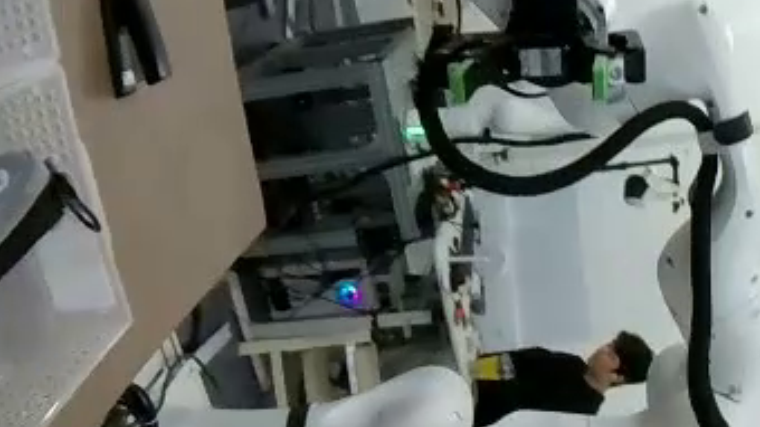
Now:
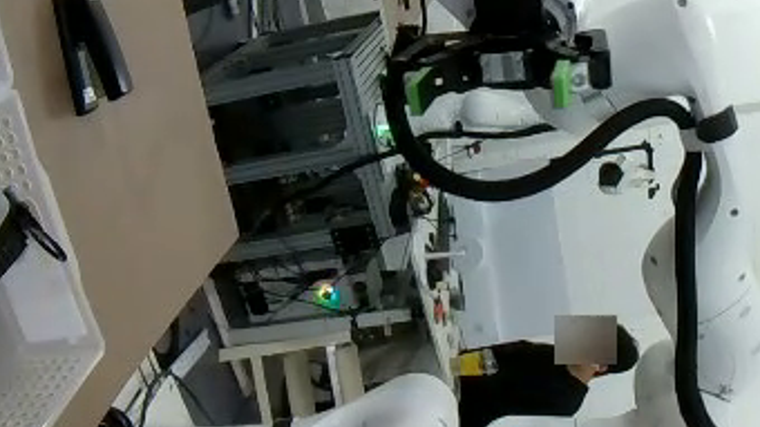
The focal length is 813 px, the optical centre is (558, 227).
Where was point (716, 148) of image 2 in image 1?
[733, 152]
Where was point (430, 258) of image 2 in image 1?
[453, 261]
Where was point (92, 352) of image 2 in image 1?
[120, 323]
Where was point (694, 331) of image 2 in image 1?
[707, 330]
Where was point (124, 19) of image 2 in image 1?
[164, 7]
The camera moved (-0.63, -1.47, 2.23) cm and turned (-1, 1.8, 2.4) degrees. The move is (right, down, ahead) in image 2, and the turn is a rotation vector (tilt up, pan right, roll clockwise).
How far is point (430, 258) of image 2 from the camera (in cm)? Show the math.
Same point in image 1: (453, 261)
Lens distortion: small
With the camera's turn undone = (453, 261) rotated by (1, -1.8, -2.4) degrees = (428, 252)
Disparity in y = 252 - 258 = -6 px, too small to triangulate
Depth by eye ≈ 261.4 cm
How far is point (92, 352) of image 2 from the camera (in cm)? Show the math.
Same point in image 1: (120, 323)
Lens distortion: too large to triangulate
Depth by eye ≈ 53.9 cm
